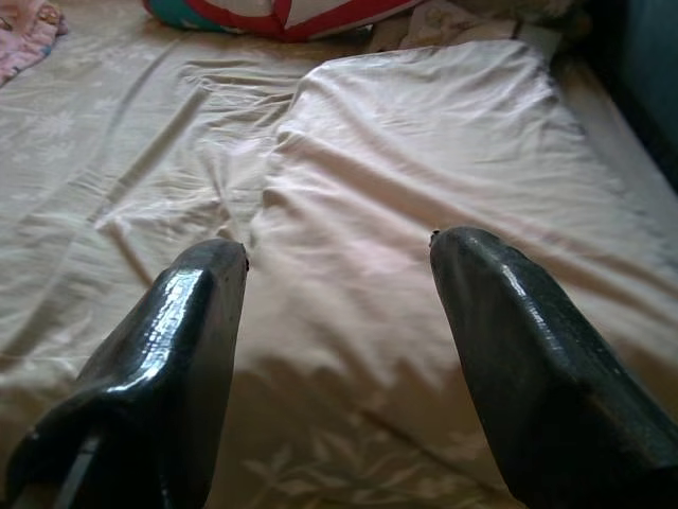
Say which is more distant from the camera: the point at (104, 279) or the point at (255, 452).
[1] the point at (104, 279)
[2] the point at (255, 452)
[1]
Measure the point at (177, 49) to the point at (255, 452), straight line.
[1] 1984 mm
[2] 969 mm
[2]
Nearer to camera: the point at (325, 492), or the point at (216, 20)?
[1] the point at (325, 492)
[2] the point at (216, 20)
[1]
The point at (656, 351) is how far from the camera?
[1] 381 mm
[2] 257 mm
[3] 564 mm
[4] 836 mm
[2]
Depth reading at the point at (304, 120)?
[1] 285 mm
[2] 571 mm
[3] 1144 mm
[2]
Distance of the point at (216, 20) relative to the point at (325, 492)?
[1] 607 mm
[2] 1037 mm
[2]
